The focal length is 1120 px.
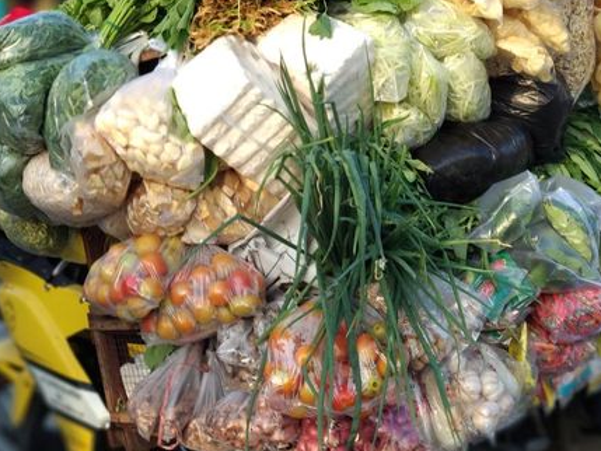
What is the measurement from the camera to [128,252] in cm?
184

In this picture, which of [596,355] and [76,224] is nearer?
[76,224]

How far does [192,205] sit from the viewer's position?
1.83 m

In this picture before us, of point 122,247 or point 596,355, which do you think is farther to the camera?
point 596,355

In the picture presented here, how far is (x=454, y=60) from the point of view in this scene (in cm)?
192

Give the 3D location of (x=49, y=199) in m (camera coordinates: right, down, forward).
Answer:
(-0.41, -0.04, 1.82)

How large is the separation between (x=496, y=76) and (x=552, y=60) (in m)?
0.10

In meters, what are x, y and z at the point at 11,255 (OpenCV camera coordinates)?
(-0.63, 0.07, 2.42)

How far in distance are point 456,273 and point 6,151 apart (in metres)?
0.79

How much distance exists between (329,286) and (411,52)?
0.43 m

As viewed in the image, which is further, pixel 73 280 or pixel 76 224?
pixel 73 280

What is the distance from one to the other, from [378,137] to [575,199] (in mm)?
448

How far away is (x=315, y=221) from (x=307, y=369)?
0.74 ft

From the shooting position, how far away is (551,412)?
3.15m

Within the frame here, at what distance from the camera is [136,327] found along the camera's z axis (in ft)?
6.38

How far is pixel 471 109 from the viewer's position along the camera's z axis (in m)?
1.95

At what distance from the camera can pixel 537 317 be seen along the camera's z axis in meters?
2.05

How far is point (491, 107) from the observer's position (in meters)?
2.06

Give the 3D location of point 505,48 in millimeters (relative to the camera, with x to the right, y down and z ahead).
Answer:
(367, -319, 2022)

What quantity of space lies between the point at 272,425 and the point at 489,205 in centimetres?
53

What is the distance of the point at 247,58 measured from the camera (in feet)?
5.86
